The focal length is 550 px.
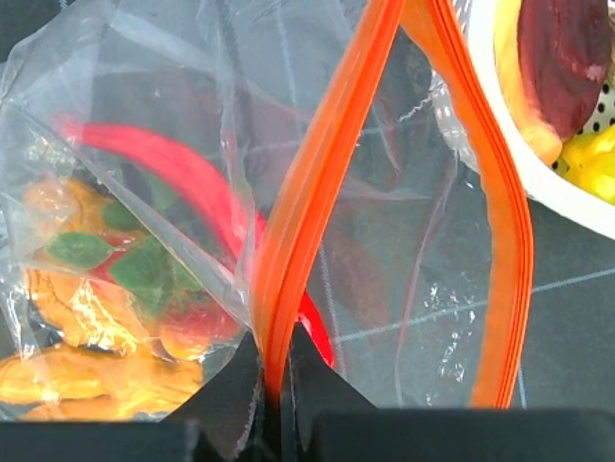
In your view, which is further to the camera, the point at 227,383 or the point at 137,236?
the point at 137,236

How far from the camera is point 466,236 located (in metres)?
0.314

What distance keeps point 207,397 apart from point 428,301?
236mm

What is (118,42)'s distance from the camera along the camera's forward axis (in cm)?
26.6

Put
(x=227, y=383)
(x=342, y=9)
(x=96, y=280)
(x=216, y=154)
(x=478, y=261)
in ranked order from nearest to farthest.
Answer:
1. (x=227, y=383)
2. (x=96, y=280)
3. (x=216, y=154)
4. (x=342, y=9)
5. (x=478, y=261)

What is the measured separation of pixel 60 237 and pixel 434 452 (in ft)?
0.797

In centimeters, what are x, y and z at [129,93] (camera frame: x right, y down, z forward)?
(-8.5, -6.5, 26.1)

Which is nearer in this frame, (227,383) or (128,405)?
(227,383)

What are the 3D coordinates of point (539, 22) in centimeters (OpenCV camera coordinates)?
(12.0, -10.7, 29.0)

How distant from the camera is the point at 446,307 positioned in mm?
311

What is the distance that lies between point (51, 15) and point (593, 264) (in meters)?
0.330

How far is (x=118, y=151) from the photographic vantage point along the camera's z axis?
25.3 centimetres

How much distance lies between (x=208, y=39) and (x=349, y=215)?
0.116 metres

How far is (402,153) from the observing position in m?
0.302

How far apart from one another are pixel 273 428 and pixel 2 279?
0.706 feet

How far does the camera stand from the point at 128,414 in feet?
0.817

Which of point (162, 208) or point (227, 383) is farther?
point (162, 208)

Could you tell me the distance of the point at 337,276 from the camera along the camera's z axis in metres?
0.294

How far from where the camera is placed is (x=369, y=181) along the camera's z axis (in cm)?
29.8

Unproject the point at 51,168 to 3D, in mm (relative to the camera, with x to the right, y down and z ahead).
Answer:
(-117, -29, 247)

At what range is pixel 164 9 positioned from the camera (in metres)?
0.274

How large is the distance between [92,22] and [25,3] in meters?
0.030

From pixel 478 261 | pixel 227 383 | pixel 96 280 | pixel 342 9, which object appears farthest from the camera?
pixel 478 261
